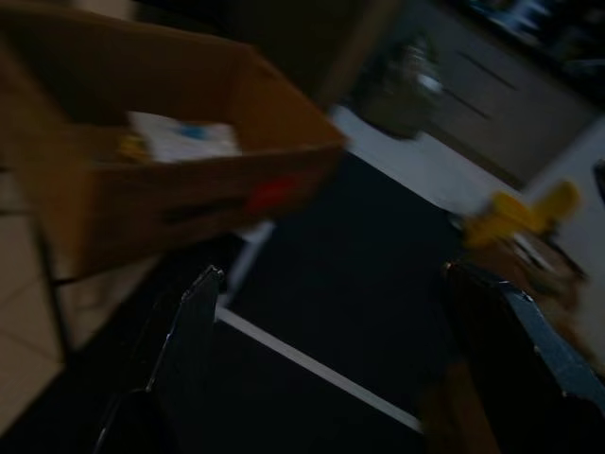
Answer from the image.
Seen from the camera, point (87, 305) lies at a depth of 78.2 cm.
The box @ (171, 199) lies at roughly 42.8 cm from the camera.
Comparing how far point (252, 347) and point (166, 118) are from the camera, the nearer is point (166, 118).
